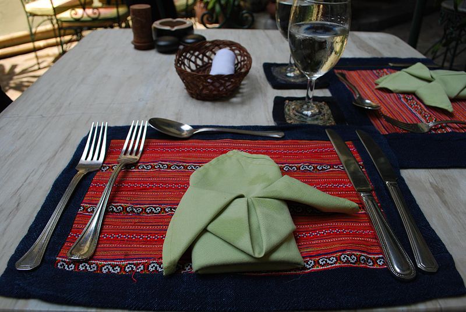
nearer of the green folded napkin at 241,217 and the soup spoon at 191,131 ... green folded napkin
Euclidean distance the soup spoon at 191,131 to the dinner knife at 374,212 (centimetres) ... 29.0
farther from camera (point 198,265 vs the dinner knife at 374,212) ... dinner knife at 374,212
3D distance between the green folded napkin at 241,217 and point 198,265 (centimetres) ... 6.5
